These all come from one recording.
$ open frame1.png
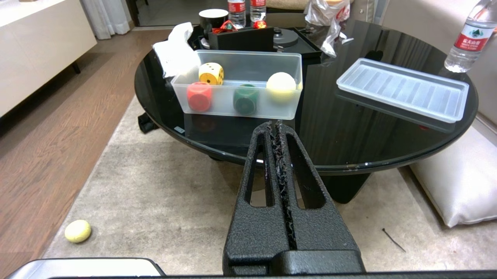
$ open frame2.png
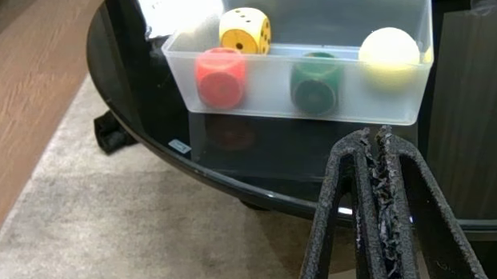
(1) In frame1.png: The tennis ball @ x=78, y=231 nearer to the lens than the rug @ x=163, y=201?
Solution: yes
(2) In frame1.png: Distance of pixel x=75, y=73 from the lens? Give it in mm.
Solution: 1675 mm
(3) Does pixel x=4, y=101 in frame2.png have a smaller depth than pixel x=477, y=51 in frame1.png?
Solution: no
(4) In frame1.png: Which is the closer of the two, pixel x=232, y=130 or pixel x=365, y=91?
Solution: pixel x=232, y=130
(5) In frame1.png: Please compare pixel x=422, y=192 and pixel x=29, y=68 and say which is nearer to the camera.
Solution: pixel x=422, y=192
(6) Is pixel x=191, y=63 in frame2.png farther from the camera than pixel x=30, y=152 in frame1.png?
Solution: no
